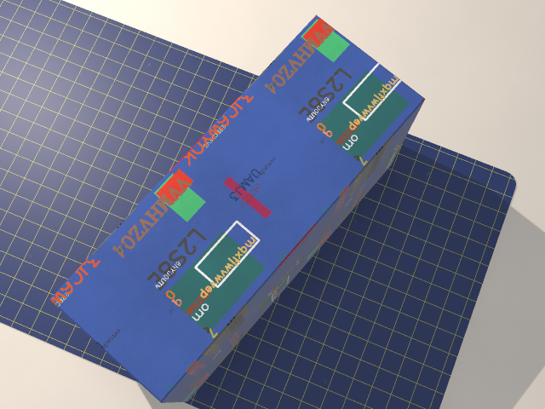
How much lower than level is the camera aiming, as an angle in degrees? 75 degrees.
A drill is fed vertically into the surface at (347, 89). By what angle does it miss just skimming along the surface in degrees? 90 degrees.
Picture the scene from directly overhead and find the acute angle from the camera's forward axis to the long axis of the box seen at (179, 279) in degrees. 40 degrees.
